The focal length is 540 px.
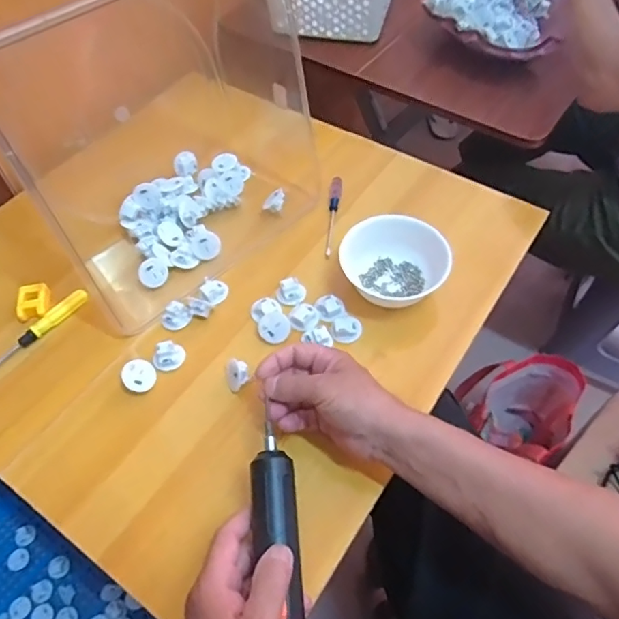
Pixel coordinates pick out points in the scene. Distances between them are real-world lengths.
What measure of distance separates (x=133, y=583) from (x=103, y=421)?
14.8 centimetres

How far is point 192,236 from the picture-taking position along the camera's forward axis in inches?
24.93

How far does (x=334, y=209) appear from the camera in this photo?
676mm

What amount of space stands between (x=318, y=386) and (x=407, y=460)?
0.093 m

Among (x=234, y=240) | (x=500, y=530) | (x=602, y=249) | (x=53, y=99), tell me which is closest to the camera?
(x=500, y=530)

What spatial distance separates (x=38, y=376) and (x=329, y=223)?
0.367 meters

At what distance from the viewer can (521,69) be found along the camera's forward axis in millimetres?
800

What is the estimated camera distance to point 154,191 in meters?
0.654

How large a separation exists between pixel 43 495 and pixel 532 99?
807 millimetres

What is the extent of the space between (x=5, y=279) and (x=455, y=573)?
1.919 feet

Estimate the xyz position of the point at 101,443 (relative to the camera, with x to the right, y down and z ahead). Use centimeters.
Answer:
(-19.4, 12.5, 50.4)

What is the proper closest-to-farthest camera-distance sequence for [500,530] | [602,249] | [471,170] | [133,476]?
[500,530] < [133,476] < [602,249] < [471,170]

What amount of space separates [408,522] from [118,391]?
321 millimetres

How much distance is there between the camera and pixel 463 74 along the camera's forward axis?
859 mm

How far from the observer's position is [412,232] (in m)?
0.595

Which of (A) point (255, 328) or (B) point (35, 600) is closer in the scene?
(A) point (255, 328)

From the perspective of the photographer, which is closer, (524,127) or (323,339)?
(323,339)

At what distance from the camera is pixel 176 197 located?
658 millimetres

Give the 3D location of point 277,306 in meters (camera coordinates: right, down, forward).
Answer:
(-0.035, -0.003, 0.582)

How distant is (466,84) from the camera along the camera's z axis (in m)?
0.864

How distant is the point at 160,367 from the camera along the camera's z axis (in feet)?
1.794

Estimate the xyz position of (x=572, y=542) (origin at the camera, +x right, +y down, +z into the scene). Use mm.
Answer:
(185, 164, 381)

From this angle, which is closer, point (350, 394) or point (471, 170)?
point (350, 394)
